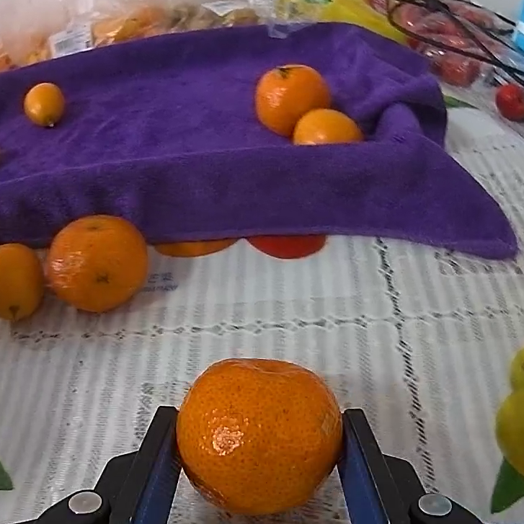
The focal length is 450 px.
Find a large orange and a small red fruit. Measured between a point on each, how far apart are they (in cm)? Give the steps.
Large orange: at (257, 429), depth ≈ 9.8 cm
Small red fruit: at (509, 97), depth ≈ 25.7 cm
Offset in the image plane ≈ 25.3 cm
Depth offset = 25.7 - 9.8 = 15.9 cm
Total distance = √(offset in the image plane² + depth offset²) = √(25.3² + 15.9²) = 29.9 cm
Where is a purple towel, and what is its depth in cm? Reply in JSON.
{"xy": [161, 143], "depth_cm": 25.5}
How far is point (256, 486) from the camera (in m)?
0.097
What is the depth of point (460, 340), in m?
0.160
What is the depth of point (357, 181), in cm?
18.1
